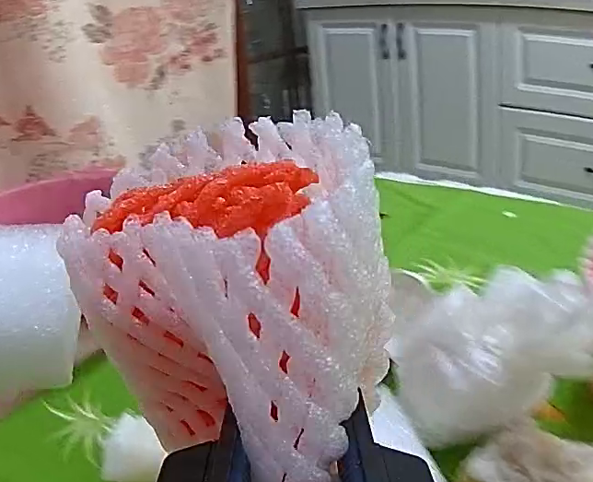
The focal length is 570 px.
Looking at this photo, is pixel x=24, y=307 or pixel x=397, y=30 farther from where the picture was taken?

Pixel x=397, y=30

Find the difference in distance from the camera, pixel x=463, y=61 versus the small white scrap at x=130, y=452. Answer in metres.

1.481 metres

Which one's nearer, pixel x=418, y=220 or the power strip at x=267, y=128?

Power strip not found

